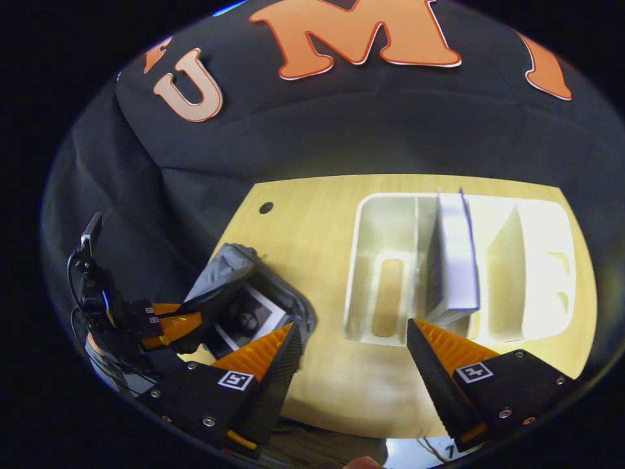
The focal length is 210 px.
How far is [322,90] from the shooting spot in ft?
1.145

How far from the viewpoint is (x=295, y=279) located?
476 millimetres

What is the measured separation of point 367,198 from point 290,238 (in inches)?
12.37

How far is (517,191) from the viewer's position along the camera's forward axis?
35.2cm

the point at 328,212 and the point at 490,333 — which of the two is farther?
the point at 328,212

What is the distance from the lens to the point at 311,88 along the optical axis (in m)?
0.349

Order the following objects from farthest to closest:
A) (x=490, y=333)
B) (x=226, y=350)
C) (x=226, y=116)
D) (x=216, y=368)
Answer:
(x=226, y=116)
(x=226, y=350)
(x=490, y=333)
(x=216, y=368)

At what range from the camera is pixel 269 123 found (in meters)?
0.479

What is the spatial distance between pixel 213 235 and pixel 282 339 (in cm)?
101.3

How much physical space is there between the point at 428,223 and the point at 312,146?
0.400 m

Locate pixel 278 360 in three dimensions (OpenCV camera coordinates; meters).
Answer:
(-0.022, 0.077, 0.093)

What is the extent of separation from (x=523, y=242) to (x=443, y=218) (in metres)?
0.169

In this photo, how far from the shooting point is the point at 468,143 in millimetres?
348

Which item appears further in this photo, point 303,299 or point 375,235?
point 303,299

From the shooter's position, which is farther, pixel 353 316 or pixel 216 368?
pixel 353 316

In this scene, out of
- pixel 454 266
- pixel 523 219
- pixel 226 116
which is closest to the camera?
pixel 454 266

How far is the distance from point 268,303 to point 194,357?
0.315 m

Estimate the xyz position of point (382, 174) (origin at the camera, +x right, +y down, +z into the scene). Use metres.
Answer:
(0.204, -0.205, 0.576)

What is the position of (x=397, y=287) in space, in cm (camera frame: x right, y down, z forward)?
(16.1, 11.7, 36.5)

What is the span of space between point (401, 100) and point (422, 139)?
128 millimetres

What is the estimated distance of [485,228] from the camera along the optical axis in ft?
0.857

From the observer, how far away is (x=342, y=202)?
1.870 ft

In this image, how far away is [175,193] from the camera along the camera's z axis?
82.5 centimetres
